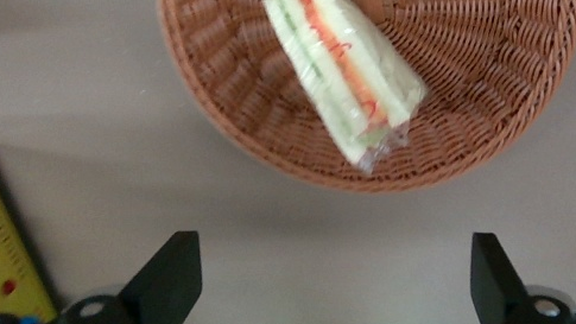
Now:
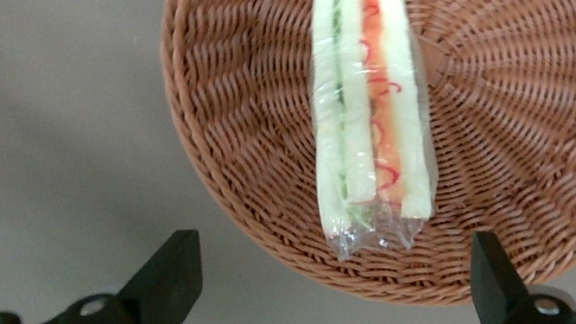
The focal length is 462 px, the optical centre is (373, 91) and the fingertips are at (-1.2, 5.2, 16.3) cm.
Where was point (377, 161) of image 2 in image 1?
[360, 101]
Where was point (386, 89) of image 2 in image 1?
[342, 50]
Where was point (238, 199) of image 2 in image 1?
[308, 170]
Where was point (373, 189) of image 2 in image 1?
[364, 121]
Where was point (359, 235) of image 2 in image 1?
[371, 153]
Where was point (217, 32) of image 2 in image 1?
[225, 71]
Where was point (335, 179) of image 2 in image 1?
[340, 127]
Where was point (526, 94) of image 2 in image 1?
[459, 12]
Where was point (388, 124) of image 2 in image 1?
[353, 73]
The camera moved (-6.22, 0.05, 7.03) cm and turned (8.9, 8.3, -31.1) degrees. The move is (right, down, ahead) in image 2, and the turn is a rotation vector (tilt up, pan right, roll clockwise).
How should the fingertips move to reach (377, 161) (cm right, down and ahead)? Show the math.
In image 1: (360, 101)
Lens distortion: small
Without the rotation = (360, 101) rotated by (-8.9, -8.3, 31.1) degrees = (272, 144)
Disparity in x = 272 - 377 = -105 px
Pixels from centre = 272 - 373 = -101 px
Depth = (focal length * move right - pixels from centre * move ahead) / disparity = (462 * (-6.22) - (-101) * 7.03) / (-105) = (-2873.64 - (-710.03)) / (-105) = -2163.61 / (-105) = 20.6 cm
Right of the camera = (x - centre x) * depth / focal length = (377 - 373) * 20.6 / 462 = 0.2 cm
Down from the camera = (y - centre y) * depth / focal length = (161 - 91) * 20.6 / 462 = 3.1 cm
From the fingertips = (right, down, depth) - fingertips = (0.2, 3.1, 20.6) - (-1.2, 5.2, 16.3) = (1.4, -2.1, 4.3) cm
Would the fingertips close on that exact spot? no
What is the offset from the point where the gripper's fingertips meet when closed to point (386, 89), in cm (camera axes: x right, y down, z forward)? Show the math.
In image 1: (342, 50)
Lens distortion: small
Without the rotation = (342, 50) rotated by (-8.9, -8.3, 31.1) degrees = (284, 90)
Disparity in x = 284 - 386 = -102 px
Pixels from centre = 284 - 373 = -89 px
Depth = (focal length * move right - pixels from centre * move ahead) / disparity = (462 * (-6.22) - (-89) * 7.03) / (-102) = (-2873.64 - (-625.67)) / (-102) = -2247.97 / (-102) = 22.0 cm
Right of the camera = (x - centre x) * depth / focal length = (386 - 373) * 22.0 / 462 = 0.6 cm
Down from the camera = (y - centre y) * depth / focal length = (89 - 91) * 22.0 / 462 = -0.1 cm
From the fingertips = (right, down, depth) - fingertips = (0.6, -0.1, 22.0) - (-1.2, 5.2, 16.3) = (1.8, -5.3, 5.7) cm
Would the fingertips close on that exact spot? no
